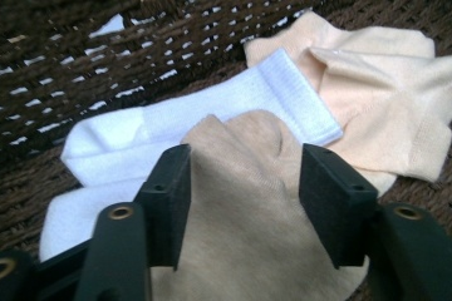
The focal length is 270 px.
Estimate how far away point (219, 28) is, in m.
0.175
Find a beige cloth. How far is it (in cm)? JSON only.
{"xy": [393, 90], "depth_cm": 15.5}
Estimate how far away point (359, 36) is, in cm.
18.8
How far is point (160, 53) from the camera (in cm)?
16.5
